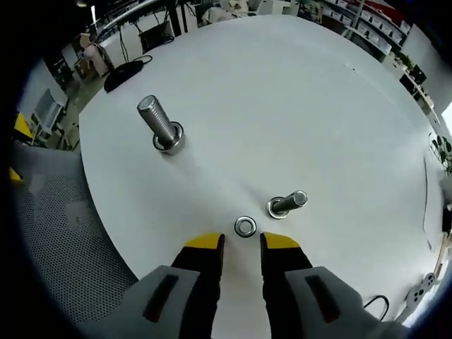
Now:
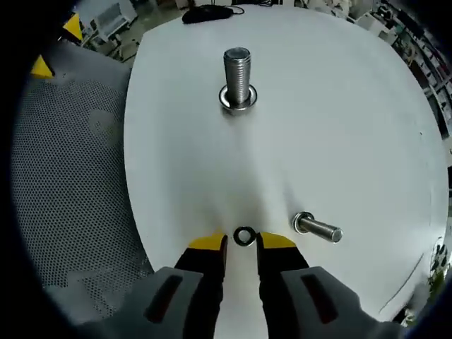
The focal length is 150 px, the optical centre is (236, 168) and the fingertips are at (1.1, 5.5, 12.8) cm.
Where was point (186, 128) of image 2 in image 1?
[141, 183]
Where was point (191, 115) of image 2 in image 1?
[141, 170]
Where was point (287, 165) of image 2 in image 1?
[235, 168]
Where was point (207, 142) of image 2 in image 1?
[162, 185]
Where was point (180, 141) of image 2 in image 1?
[142, 196]
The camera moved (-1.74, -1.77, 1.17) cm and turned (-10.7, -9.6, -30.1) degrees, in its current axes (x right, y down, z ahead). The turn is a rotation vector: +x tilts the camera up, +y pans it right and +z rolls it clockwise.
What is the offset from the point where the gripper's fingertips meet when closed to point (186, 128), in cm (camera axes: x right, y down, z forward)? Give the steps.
Same point in image 1: (141, 183)
Lens distortion: too large to triangulate
Estimated depth ≈ 14.3 cm
Right of the camera ≈ -5.1 cm
Down from the camera ≈ -4.1 cm
From the fingertips = (right, down, depth) − fingertips = (-5.1, -4.1, 14.3) − (1.1, 5.5, 12.8) = (-6.2, -9.6, 1.5) cm
Between the fingers? no
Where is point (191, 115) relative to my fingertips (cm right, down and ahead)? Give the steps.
Same point in image 1: (141, 170)
Lens distortion: too large to triangulate
Estimated depth ≈ 14.5 cm
Right of the camera ≈ -4.6 cm
Down from the camera ≈ -5.6 cm
From the fingertips = (right, down, depth) − fingertips = (-4.6, -5.6, 14.5) − (1.1, 5.5, 12.8) = (-5.7, -11.1, 1.7) cm
Between the fingers? no
